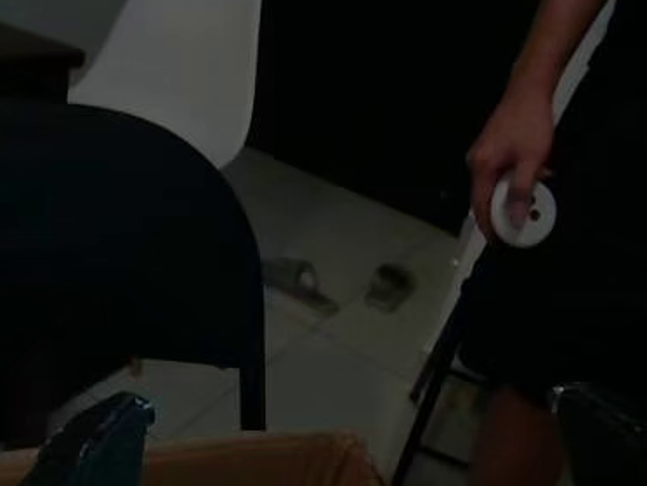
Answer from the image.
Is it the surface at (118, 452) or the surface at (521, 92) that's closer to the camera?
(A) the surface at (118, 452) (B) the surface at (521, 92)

A

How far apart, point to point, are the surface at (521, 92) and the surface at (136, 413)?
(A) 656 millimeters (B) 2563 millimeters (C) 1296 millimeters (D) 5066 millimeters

A

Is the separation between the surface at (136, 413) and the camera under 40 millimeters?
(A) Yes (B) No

B

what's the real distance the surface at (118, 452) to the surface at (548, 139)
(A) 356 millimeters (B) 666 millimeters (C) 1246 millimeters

B

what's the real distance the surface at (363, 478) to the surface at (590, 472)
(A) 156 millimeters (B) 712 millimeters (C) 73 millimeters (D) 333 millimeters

D

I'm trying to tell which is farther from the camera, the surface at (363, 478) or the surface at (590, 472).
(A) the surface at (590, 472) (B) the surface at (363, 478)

B

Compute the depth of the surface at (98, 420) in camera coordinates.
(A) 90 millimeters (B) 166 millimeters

A

